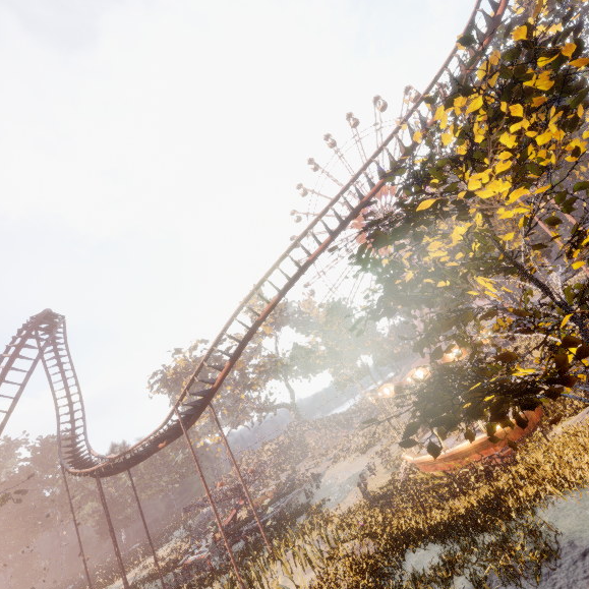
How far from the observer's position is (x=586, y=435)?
10.2 meters

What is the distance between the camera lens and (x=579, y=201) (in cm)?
5772

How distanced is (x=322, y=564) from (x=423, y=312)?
55774 mm

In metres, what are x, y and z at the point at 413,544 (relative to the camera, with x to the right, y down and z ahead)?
(4.02, 8.48, 11.17)

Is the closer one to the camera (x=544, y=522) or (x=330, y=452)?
(x=544, y=522)

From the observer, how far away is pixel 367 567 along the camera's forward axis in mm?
10931

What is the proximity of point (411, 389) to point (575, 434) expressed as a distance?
9267mm

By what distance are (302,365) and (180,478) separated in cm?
3941

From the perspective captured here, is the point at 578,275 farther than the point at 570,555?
Yes

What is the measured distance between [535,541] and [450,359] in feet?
30.3

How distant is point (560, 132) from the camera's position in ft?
12.7

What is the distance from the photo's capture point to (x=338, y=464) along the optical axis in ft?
110

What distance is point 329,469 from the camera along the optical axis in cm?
3308

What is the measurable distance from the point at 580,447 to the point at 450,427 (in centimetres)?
983

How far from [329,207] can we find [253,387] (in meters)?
45.8

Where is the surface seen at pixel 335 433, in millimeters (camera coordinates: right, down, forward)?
(7018, 24220, 56925)

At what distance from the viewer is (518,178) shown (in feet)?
13.2

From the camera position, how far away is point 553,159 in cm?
391

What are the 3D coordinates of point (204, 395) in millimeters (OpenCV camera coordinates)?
(-5014, 5620, 18129)

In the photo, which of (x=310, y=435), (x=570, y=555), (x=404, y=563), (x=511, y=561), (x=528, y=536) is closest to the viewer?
(x=570, y=555)

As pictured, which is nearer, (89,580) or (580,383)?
(580,383)

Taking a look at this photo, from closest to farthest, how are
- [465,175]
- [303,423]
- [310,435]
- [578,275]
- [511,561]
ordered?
[465,175], [511,561], [310,435], [303,423], [578,275]

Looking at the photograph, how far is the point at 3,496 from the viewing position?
86.3 ft
